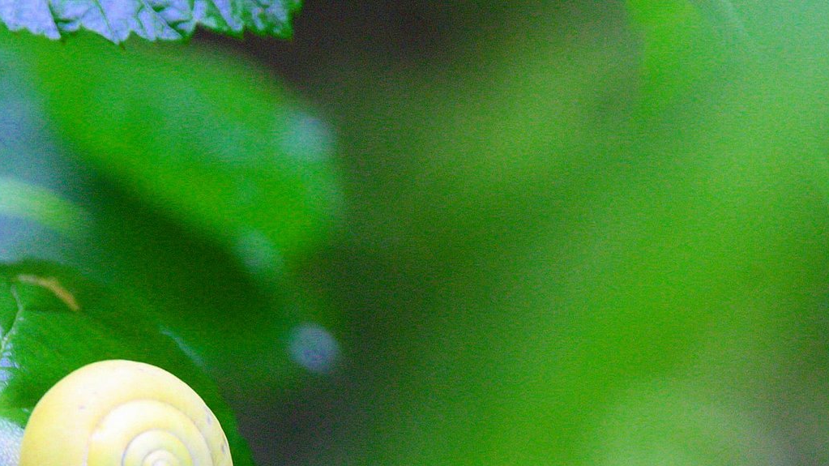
What's the z-distance of the green leaf near (198, 142) from the camera, in cm? Answer in JSON.
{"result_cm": 18}
